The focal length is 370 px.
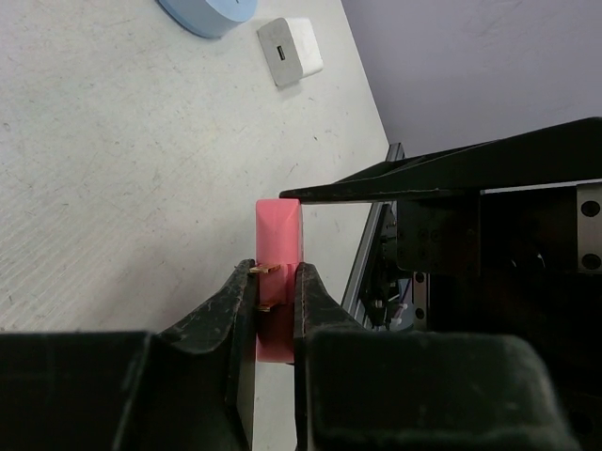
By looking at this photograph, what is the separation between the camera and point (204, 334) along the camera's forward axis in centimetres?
7.7

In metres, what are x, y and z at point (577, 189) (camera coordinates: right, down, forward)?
(0.108, -0.015, 0.140)

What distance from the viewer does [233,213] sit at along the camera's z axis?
27.2 cm

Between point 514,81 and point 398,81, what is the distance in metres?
0.185

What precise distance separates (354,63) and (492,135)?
0.299 m

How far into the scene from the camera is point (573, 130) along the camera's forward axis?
127 mm

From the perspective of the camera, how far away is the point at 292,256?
13.7 cm

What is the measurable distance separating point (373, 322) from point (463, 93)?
43.3 centimetres

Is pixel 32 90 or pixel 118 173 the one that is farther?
pixel 118 173

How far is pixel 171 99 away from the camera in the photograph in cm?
23.4

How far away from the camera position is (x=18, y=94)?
0.517 ft

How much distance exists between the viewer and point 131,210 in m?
0.198

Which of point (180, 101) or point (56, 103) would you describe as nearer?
point (56, 103)

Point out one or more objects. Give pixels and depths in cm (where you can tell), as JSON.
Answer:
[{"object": "brass prongs", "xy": [265, 271], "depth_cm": 12.8}, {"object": "small white charger block", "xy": [290, 52], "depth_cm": 33.2}, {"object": "light-blue round disc", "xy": [212, 11]}]

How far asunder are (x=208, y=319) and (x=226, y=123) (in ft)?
0.724

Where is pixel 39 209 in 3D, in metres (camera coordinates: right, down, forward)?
(-0.111, -0.008, 0.159)

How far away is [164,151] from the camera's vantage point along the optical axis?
223 millimetres

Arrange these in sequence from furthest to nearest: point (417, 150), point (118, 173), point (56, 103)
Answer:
point (417, 150) > point (118, 173) > point (56, 103)
